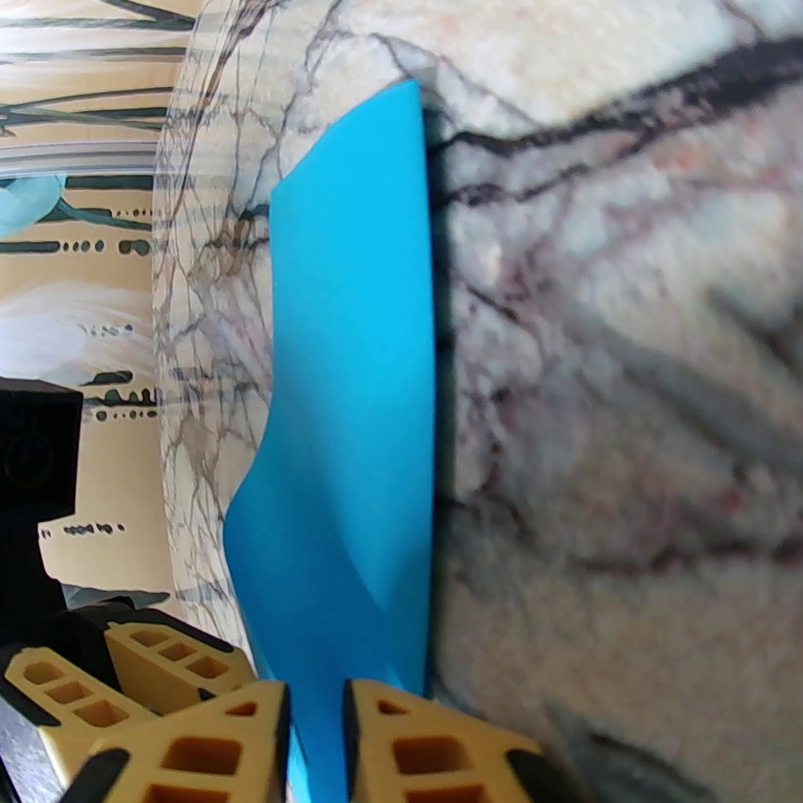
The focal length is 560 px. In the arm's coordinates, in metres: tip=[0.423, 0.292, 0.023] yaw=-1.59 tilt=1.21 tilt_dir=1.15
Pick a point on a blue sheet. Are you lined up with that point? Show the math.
Blue sheet: pixel (349, 370)
Where the gripper would land if lowered straight down: (417, 639)
Gap right in the image ~ -0.027 m
Gap up in the image ~ 0.049 m
Image right, in the arm's axes = (cos(yaw), sin(yaw)) = (cos(-1.59), sin(-1.59)) = (-0.019, -1.000)
Image up, in the arm's axes = (-sin(yaw), cos(yaw)) = (1.000, -0.019)
Move = gap right * image right + gap up * image up = -0.027 * (-0.019, -1.000) + 0.049 * (1.000, -0.019) = (0.050, 0.026) m
Target = tip + move = (0.423, 0.292) + (0.050, 0.026) = (0.473, 0.318) m
Distance to move = sqrt(0.050**2 + 0.026**2) = 0.056 m
Lined up (within 0.02 m)? 0.056 >= 0.02, so no
